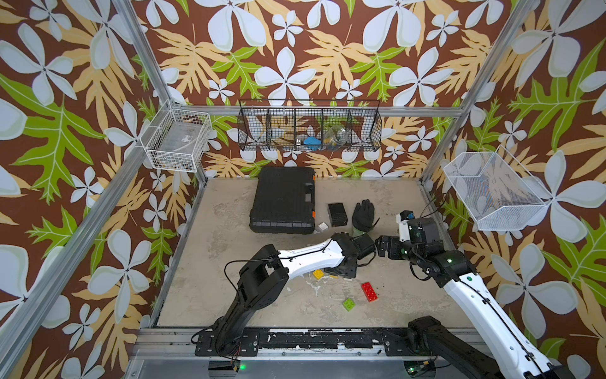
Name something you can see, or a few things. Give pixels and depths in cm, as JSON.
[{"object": "red lego brick", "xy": [370, 294], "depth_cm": 84.5}, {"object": "yellow lego brick", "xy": [318, 274], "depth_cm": 88.8}, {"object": "lime green lego brick", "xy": [348, 305], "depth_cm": 81.9}, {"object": "black base rail", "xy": [393, 342], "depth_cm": 75.2}, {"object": "small black battery box", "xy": [339, 217], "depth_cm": 101.8}, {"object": "black green work glove", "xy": [363, 214], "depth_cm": 107.1}]
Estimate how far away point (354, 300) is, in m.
0.847
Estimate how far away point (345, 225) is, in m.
1.030
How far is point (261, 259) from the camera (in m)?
0.517
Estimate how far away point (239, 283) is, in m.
0.548
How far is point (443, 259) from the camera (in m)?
0.516
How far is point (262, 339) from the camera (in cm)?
76.7
